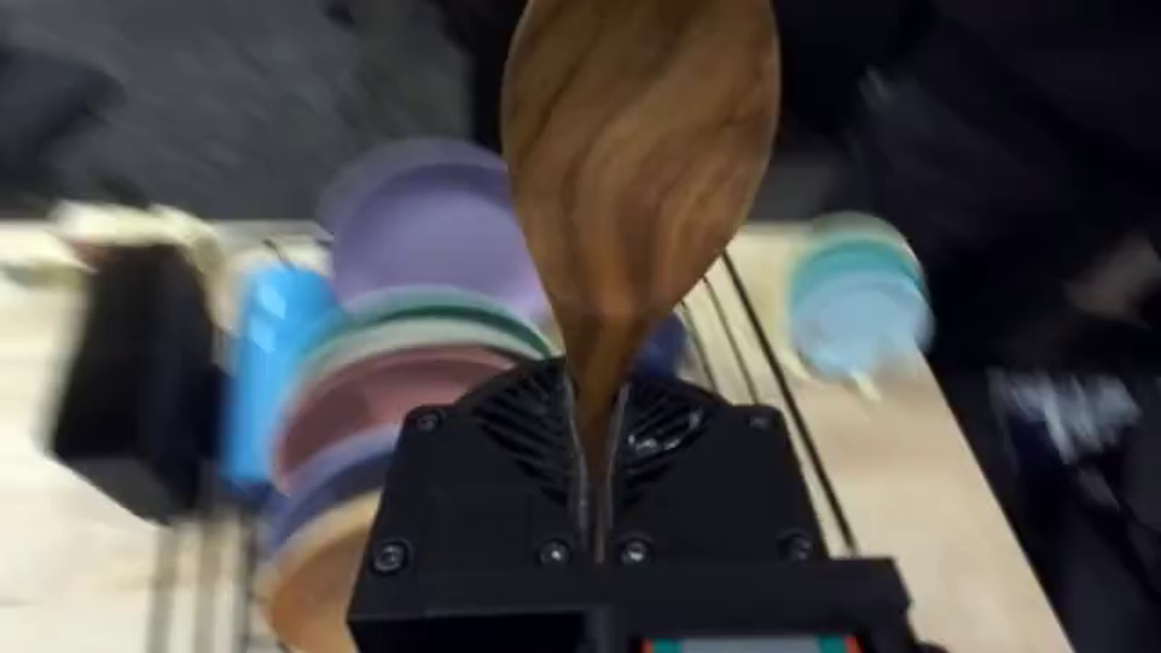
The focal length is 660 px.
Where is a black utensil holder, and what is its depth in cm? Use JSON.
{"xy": [135, 370], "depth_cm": 37.3}
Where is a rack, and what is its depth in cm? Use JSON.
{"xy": [788, 392], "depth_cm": 57.9}
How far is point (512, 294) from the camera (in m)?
0.535
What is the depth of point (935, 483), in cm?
57.2
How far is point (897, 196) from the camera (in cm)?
86.8
